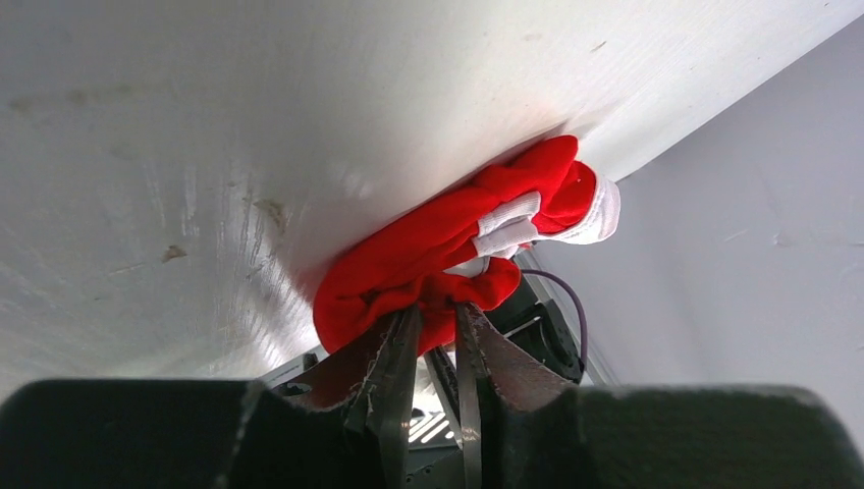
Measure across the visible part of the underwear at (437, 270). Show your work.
Real size ≈ 11.4 cm
Opposite edges: (322, 343), (595, 173)
Size in pixels = sqrt((595 - 322)^2 + (343 - 173)^2) = 322 px
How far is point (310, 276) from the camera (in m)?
0.143
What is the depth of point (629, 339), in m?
0.745
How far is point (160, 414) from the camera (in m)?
0.031
